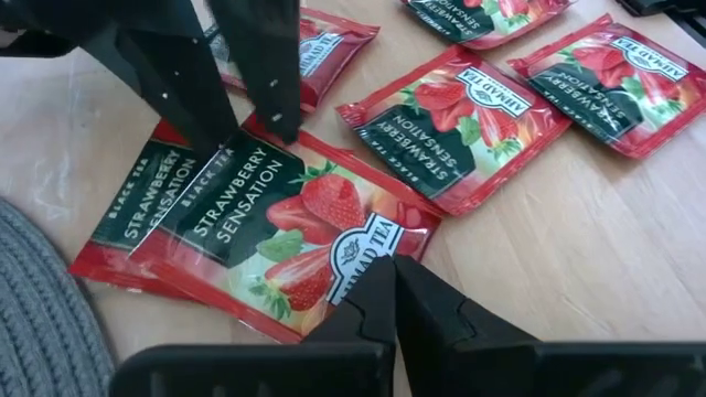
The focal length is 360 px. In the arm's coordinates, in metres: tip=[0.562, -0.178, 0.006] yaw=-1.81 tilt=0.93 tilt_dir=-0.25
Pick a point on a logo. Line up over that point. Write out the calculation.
Logo: at (370, 245)
Spot straight below the gripper: (387, 275)
Offset right in the image ≈ -0.006 m
Offset up in the image ≈ 0.008 m
Image right, in the arm's axes = (cos(yaw), sin(yaw)) = (cos(-1.81), sin(-1.81)) = (-0.237, -0.972)
Image up, in the arm's axes = (-sin(yaw), cos(yaw)) = (0.972, -0.237)
Move = offset right × image right + offset up × image up = -0.006 × (-0.237, -0.972) + 0.008 × (0.972, -0.237) = (0.009, 0.004) m
Target = tip + move = (0.562, -0.178) + (0.009, 0.004) = (0.571, -0.174) m
Length of the move = √(0.009² + 0.004²) = 0.010 m
Lined up before the move (within 0.02 m)? 0.010 < 0.02, so yes
